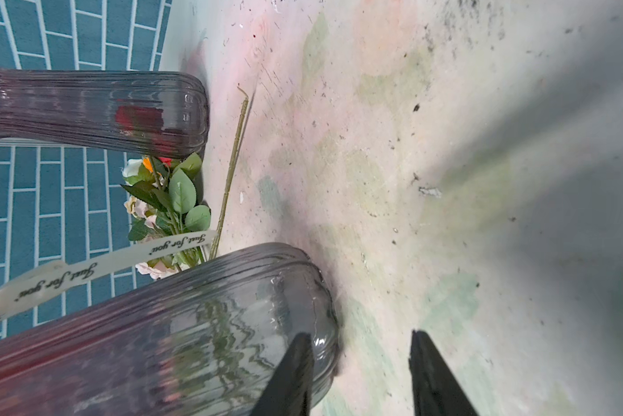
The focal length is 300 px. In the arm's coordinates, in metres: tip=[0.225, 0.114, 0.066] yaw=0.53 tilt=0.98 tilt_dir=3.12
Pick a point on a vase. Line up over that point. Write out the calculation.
Vase: pixel (124, 111)
Spot straight below the gripper: (455, 298)
Gap right in the image ≈ -0.351 m
Gap up in the image ≈ 0.114 m
Image right, in the arm's axes = (cos(yaw), sin(yaw)) = (cos(0.53), sin(0.53)) = (0.863, 0.506)
Image up, in the arm's axes = (-sin(yaw), cos(yaw)) = (-0.506, 0.863)
Move = gap right · image right + gap up · image up = -0.351 · (0.863, 0.506) + 0.114 · (-0.506, 0.863) = (-0.361, -0.079) m
New position = tip + move = (0.225, 0.114) + (-0.361, -0.079) = (-0.136, 0.035) m
Distance to move = √((-0.361)² + (-0.079)²) = 0.370 m
Lined up already (within 0.02 m)? 0.370 ≥ 0.02, so no
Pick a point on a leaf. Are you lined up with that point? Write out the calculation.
Leaf: pixel (184, 194)
Spot straight below the gripper: (455, 298)
Gap right in the image ≈ -0.376 m
Gap up in the image ≈ 0.021 m
Image right, in the arm's axes = (cos(yaw), sin(yaw)) = (cos(0.53), sin(0.53)) = (0.863, 0.506)
Image up, in the arm's axes = (-sin(yaw), cos(yaw)) = (-0.506, 0.863)
Move = gap right · image right + gap up · image up = -0.376 · (0.863, 0.506) + 0.021 · (-0.506, 0.863) = (-0.335, -0.172) m
New position = tip + move = (0.225, 0.114) + (-0.335, -0.172) = (-0.110, -0.058) m
Distance to move = √((-0.335)² + (-0.172)²) = 0.377 m
Lined up (within 0.02 m)? 0.377 ≥ 0.02, so no
